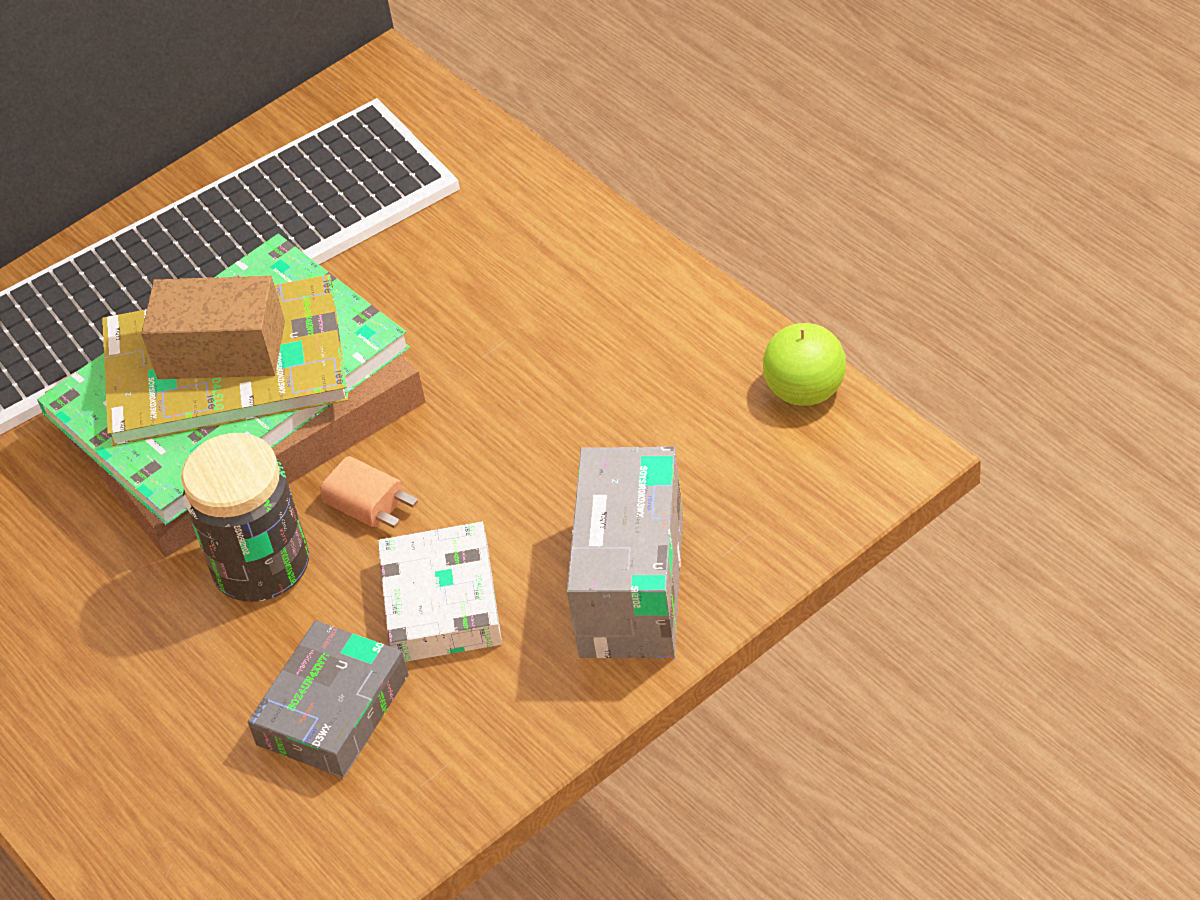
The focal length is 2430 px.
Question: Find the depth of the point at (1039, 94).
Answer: Measured from the camera, the point at (1039, 94) is 2.87 m away.

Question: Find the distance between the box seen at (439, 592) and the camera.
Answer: The camera sees the box seen at (439, 592) at a depth of 1.68 m.

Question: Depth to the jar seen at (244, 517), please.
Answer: The jar seen at (244, 517) appears at a camera distance of 1.65 m.

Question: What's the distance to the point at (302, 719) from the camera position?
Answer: The z-distance from the camera to the point at (302, 719) is 1.62 m.

